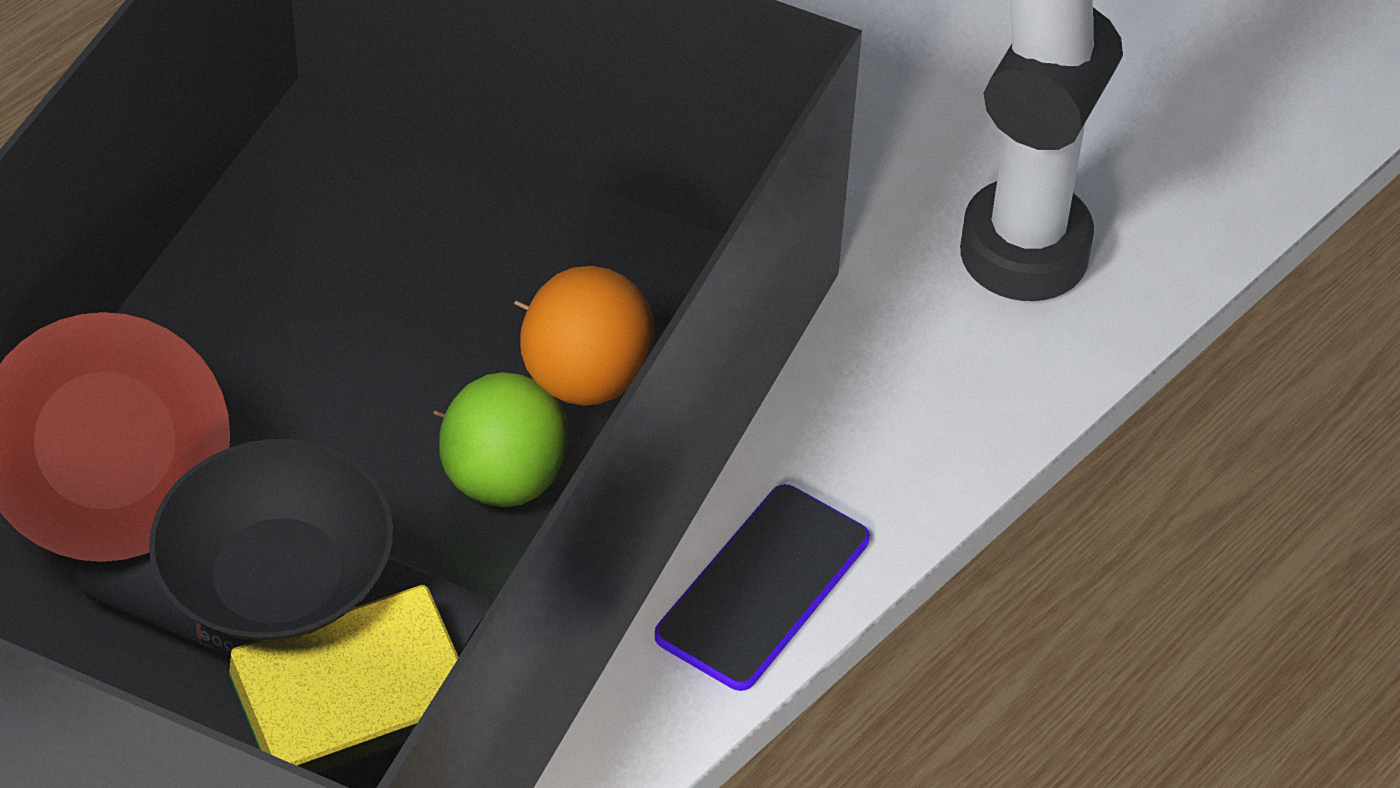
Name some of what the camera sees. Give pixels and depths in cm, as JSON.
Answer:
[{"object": "bowl", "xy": [271, 539], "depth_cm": 181.0}, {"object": "sponge", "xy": [345, 683], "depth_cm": 175.7}]

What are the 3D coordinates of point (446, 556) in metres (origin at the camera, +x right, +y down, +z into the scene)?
(-0.152, 0.097, 1.953)

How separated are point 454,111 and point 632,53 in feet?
0.559

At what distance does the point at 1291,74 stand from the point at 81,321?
86.5cm

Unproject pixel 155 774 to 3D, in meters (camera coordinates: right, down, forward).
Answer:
(-0.278, 0.194, 1.668)

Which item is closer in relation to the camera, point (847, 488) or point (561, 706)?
point (561, 706)

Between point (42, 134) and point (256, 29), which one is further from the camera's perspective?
point (256, 29)

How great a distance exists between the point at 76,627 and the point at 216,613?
0.176m

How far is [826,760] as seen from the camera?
9.648ft

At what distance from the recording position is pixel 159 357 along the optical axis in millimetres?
1862

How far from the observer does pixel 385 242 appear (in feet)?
6.920

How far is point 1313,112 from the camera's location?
7.261 ft

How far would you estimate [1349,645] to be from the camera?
9.968 feet

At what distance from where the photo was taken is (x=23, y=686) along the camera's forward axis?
166.2 centimetres

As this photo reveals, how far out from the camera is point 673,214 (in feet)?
6.990

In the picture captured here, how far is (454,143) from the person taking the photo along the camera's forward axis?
85.28 inches

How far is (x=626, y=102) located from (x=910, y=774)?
3.406 ft

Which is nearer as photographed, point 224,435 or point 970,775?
point 224,435
